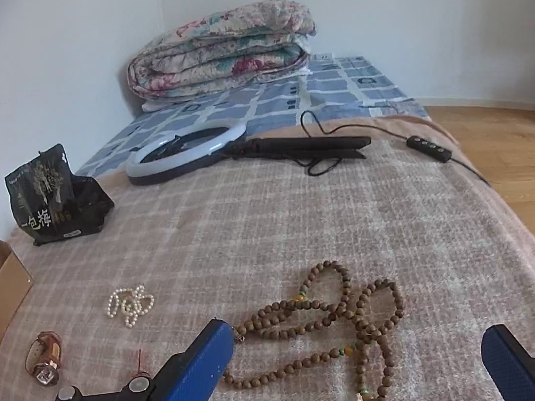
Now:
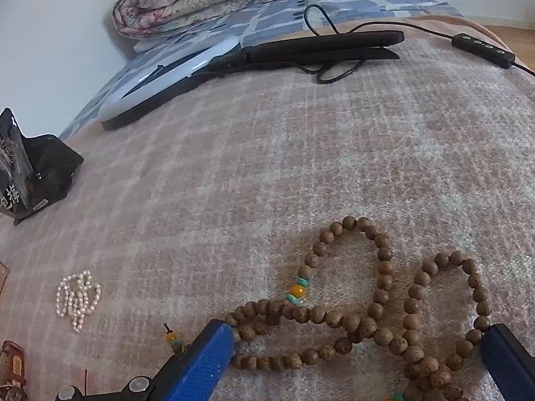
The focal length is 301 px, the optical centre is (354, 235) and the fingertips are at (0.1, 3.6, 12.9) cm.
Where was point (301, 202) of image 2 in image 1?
[300, 253]
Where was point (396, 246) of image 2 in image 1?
[353, 277]
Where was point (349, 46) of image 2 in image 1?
[331, 147]
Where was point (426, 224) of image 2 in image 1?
[371, 266]
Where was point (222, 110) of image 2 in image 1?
[240, 188]
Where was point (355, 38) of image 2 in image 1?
[336, 142]
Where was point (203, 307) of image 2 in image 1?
[240, 308]
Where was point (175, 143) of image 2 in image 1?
[206, 208]
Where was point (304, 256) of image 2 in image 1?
[303, 281]
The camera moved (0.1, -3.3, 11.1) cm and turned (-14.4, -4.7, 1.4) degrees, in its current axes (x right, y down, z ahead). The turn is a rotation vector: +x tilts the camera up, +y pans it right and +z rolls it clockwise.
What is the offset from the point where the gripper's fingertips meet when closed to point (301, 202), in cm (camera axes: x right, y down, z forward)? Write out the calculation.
Same point in image 1: (300, 253)
Lens distortion: small
Without the rotation = (300, 253) rotated by (14.4, 4.7, -1.4) degrees = (324, 178)
Parallax in y = 178 - 202 = -24 px
Pixels from centre = 178 - 235 = -57 px
Depth = (focal length * move down - pixels from centre * move ahead) / parallax = (301 * (-3.3) - (-57) * 11.1) / (-24) = (-993.3 - (-632.7)) / (-24) = -360.6 / (-24) = 15.0 cm
Right of the camera = (x - centre x) * depth / focal length = (301 - 354) * 15.0 / 301 = -2.6 cm
Down from the camera = (y - centre y) * depth / focal length = (202 - 235) * 15.0 / 301 = -1.6 cm
From the fingertips = (right, down, depth) - fingertips = (-2.6, -1.6, 15.0) - (0.1, 3.6, 12.9) = (-2.7, -5.2, 2.1) cm
If I closed now, would that point be between the fingertips? no
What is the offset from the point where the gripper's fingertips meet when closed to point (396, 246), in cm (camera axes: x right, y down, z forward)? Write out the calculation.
Same point in image 1: (353, 277)
Lens distortion: small
Without the rotation = (353, 277) rotated by (14.4, 4.7, -1.4) degrees = (378, 201)
Parallax in y = 201 - 246 = -45 px
Pixels from centre = 201 - 235 = -34 px
Depth = (focal length * move down - pixels from centre * move ahead) / parallax = (301 * (-3.3) - (-34) * 11.1) / (-45) = (-993.3 - (-377.4)) / (-45) = -615.9 / (-45) = 13.7 cm
Right of the camera = (x - centre x) * depth / focal length = (396 - 354) * 13.7 / 301 = 1.9 cm
Down from the camera = (y - centre y) * depth / focal length = (246 - 235) * 13.7 / 301 = 0.5 cm
From the fingertips = (right, down, depth) - fingertips = (1.9, 0.5, 13.7) - (0.1, 3.6, 12.9) = (1.8, -3.1, 0.8) cm
If I closed now, would that point be between the fingertips? no
